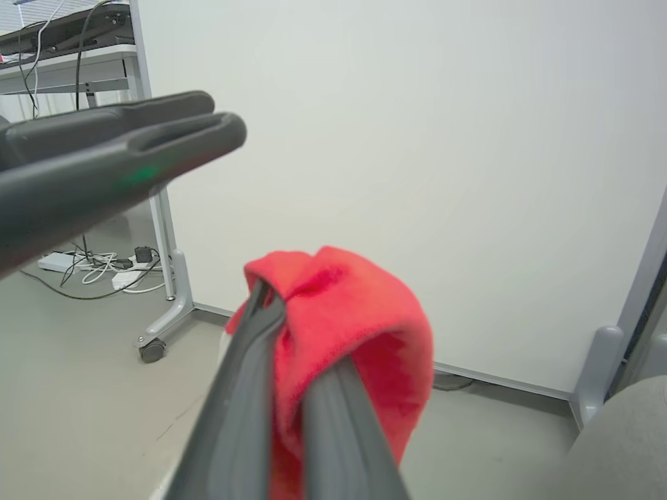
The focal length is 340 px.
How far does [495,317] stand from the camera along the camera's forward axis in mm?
685

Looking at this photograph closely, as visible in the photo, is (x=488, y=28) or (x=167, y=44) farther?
(x=167, y=44)

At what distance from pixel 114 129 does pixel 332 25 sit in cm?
59.0

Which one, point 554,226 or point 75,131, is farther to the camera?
point 554,226

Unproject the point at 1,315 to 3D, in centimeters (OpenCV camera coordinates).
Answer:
(-111.9, 22.4, 98.7)

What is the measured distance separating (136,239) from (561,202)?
5.466 feet

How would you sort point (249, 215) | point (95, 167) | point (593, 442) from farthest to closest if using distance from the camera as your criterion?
point (249, 215) → point (593, 442) → point (95, 167)

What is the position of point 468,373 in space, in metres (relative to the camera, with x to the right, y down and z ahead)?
(0.280, 0.261, 0.748)

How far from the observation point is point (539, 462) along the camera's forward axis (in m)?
0.644

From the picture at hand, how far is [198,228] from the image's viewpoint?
33.22 inches

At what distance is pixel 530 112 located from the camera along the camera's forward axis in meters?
0.544

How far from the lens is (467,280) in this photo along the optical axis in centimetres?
67.4

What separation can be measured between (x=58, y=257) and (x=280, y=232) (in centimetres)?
123.9

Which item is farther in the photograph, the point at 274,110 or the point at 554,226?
the point at 274,110

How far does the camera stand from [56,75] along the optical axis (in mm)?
878

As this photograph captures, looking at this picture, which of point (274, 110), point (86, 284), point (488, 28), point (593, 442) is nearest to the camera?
point (593, 442)

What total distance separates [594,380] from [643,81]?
507 mm

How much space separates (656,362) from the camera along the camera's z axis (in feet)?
2.030

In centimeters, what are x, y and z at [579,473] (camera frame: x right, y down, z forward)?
(28.8, 26.2, 41.8)

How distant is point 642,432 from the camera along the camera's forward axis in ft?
1.151

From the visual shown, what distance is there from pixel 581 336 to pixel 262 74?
763mm

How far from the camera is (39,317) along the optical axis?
38.82 inches
